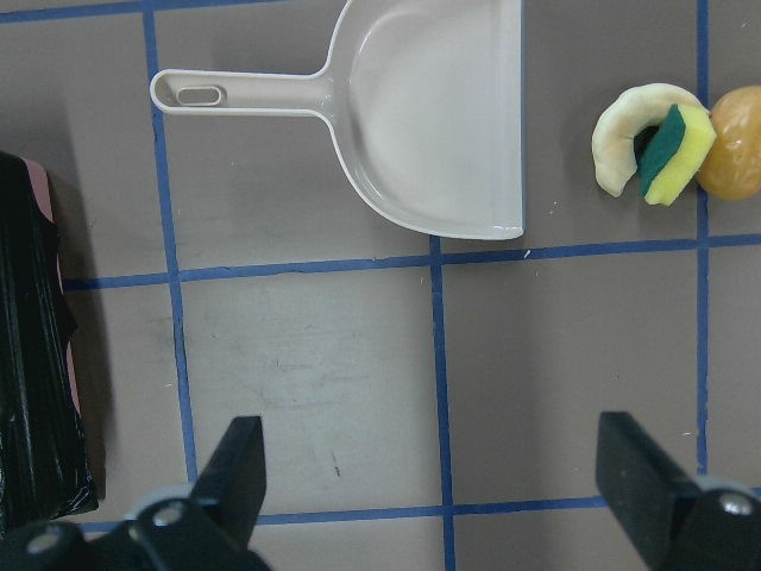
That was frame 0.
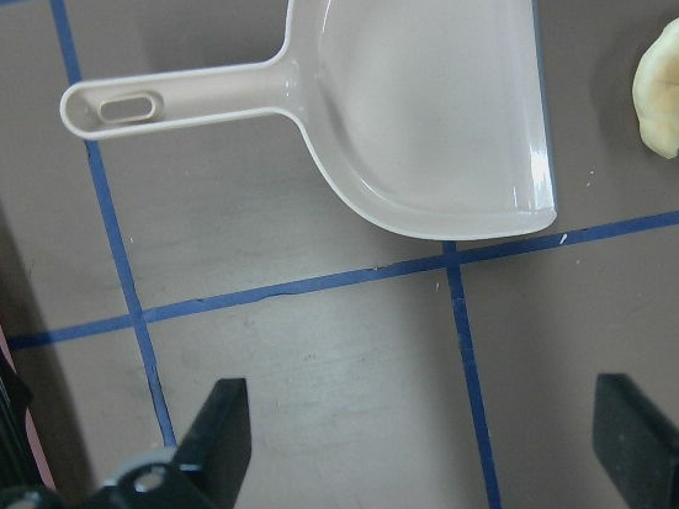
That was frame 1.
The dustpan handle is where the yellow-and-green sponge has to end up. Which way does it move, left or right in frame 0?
left
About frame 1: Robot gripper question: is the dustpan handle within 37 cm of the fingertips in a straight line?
yes
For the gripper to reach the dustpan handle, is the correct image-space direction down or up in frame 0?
up
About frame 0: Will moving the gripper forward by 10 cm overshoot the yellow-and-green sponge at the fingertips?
no
